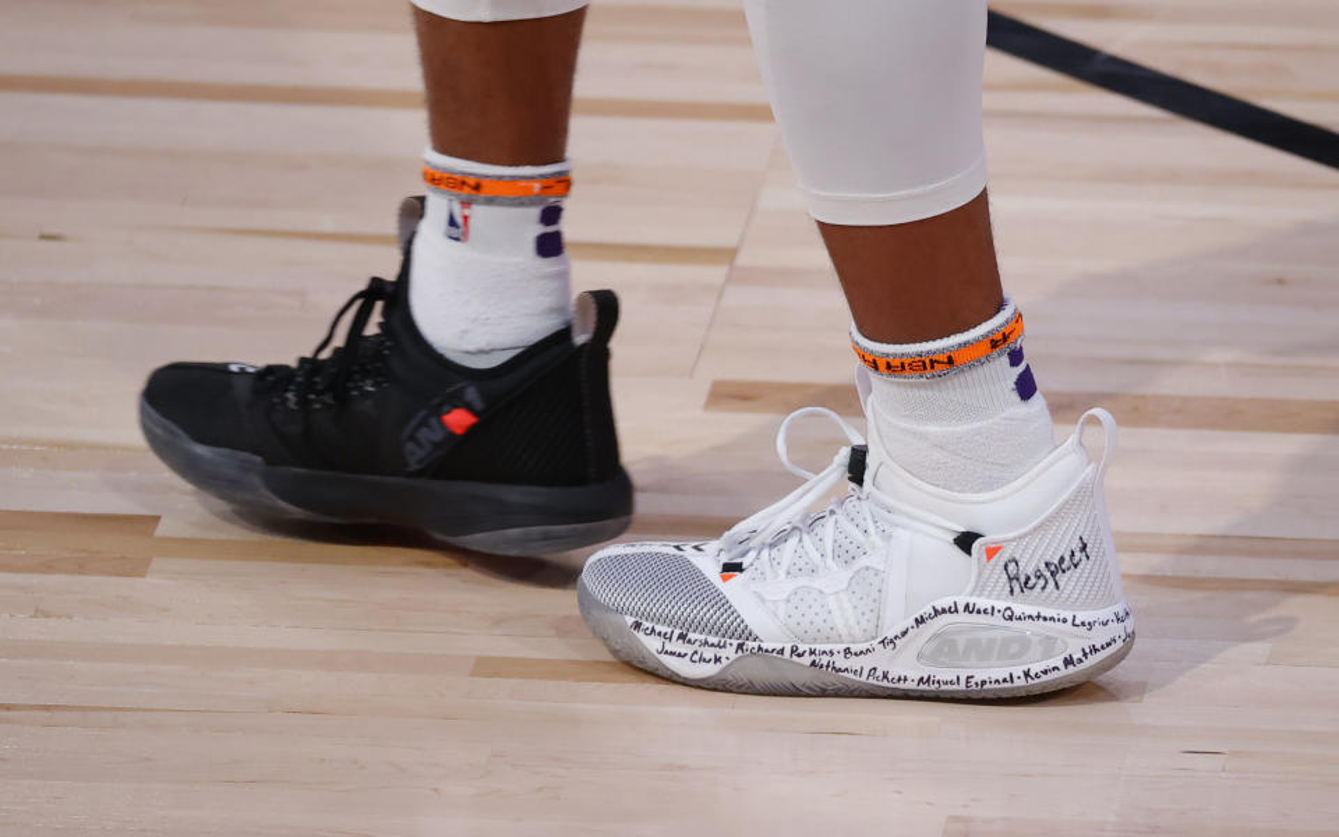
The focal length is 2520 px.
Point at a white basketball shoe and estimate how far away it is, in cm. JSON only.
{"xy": [883, 583], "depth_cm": 142.1}
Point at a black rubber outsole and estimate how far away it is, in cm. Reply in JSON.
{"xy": [403, 500], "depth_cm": 157.7}
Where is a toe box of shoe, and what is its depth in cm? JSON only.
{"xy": [663, 590], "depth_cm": 146.4}
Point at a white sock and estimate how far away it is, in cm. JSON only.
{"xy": [490, 258], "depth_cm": 153.6}
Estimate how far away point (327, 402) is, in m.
1.587
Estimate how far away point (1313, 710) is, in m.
1.418
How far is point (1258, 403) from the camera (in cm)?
179.5
